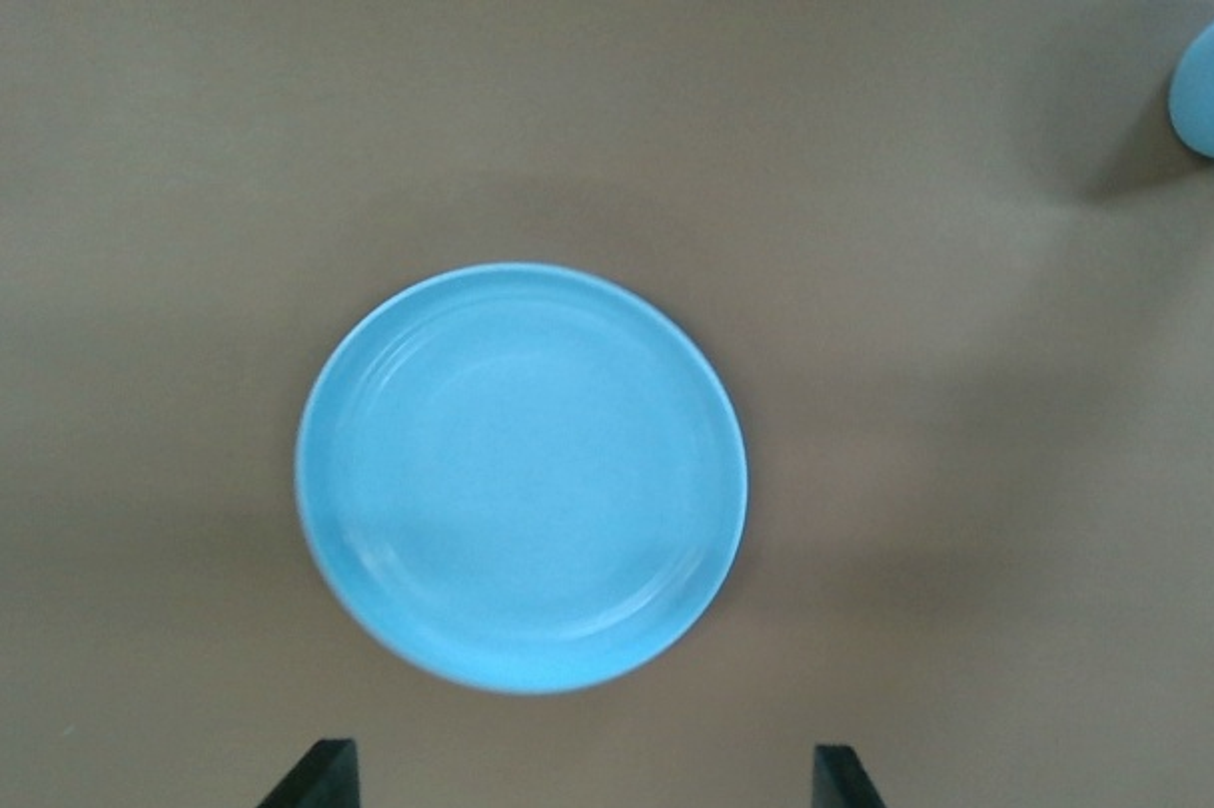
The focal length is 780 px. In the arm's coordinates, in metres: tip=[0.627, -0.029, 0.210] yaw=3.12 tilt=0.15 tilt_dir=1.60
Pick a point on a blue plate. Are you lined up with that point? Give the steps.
Blue plate: at (522, 453)
Going straight down, the gripper lands at: (612, 497)
Gap right in the image ≈ -0.040 m
Gap up in the image ≈ 0.021 m
Image right, in the arm's axes = (cos(yaw), sin(yaw)) = (cos(3.12), sin(3.12)) = (-1.000, 0.022)
Image up, in the arm's axes = (-sin(yaw), cos(yaw)) = (-0.022, -1.000)
Move = gap right × image right + gap up × image up = -0.040 × (-1.000, 0.022) + 0.021 × (-0.022, -1.000) = (0.040, -0.022) m
Target = tip + move = (0.627, -0.029) + (0.040, -0.022) = (0.667, -0.051) m
Length of the move = √(0.040² + (-0.022)²) = 0.046 m
Lined up (within 0.02 m)? 0.046 ≥ 0.02, so no
